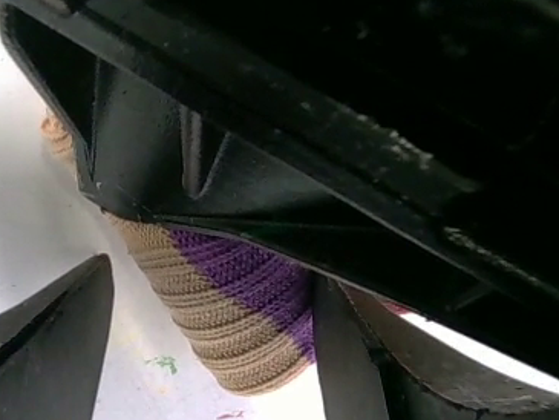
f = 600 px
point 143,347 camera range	6.6 inches
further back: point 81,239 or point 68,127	point 81,239
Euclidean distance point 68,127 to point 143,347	3.5 inches
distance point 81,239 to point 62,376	2.0 inches
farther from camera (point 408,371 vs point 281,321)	point 281,321
